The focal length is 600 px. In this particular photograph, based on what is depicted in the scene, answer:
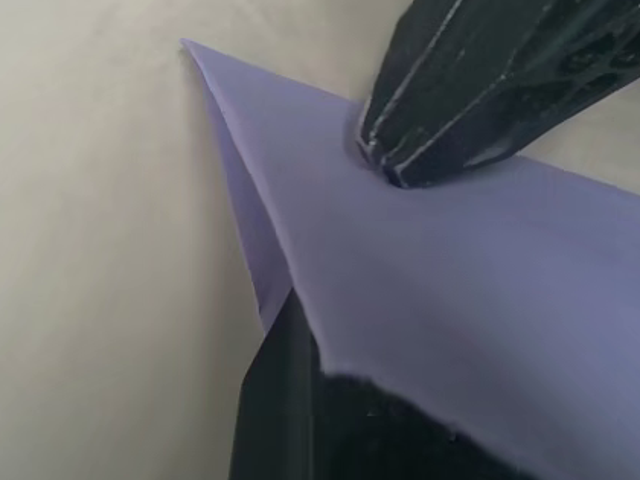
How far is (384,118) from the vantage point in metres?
0.081

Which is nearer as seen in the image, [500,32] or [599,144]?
[500,32]

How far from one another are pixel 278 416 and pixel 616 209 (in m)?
0.069

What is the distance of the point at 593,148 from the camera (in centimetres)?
10.7

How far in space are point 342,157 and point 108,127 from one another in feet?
0.154

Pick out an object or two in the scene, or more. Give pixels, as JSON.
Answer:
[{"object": "paper", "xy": [569, 290]}]

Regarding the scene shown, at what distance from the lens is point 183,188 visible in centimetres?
10.3

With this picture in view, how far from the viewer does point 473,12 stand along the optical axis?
0.234 ft

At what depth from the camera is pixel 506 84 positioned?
73 millimetres

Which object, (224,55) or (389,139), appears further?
(224,55)

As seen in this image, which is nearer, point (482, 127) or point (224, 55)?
point (482, 127)

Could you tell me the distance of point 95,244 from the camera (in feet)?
0.325

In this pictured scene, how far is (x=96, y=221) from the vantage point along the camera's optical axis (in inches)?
3.97

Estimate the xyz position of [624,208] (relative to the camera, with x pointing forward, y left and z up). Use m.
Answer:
(0.100, -0.051, 0.005)

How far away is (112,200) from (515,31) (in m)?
0.070

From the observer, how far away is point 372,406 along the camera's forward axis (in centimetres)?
6.2

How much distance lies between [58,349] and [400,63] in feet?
0.215

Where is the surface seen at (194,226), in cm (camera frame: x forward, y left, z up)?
(9.9, 2.1, 0.2)
